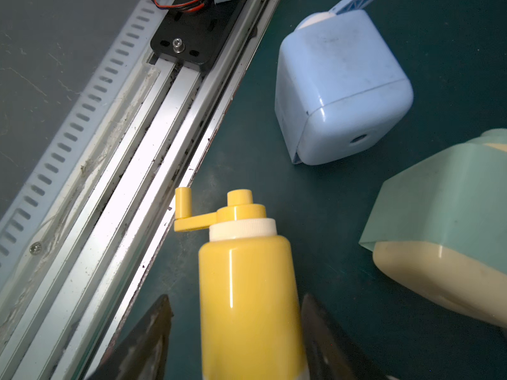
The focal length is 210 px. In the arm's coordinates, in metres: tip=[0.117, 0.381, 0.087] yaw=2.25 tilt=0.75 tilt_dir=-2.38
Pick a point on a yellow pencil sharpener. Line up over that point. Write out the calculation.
Yellow pencil sharpener: at (249, 331)
Going straight down, the gripper lands at: (232, 307)
Offset right in the image ≈ 0.007 m
Offset up in the image ≈ -0.006 m
Image right, in the arm's axes = (cos(yaw), sin(yaw)) = (cos(2.25), sin(2.25)) = (-0.628, 0.778)
Image up, in the arm's axes = (-sin(yaw), cos(yaw)) = (-0.778, -0.628)
Move = offset right * image right + offset up * image up = 0.007 * (-0.628, 0.778) + (-0.006) * (-0.778, -0.628) = (0.000, 0.009) m
New position = tip + move = (0.117, 0.381) + (0.000, 0.009) = (0.117, 0.390) m
Length of the move = sqrt(0.000^2 + 0.009^2) = 0.009 m
Lined up before the move (within 0.02 m)? 0.009 < 0.02, so yes
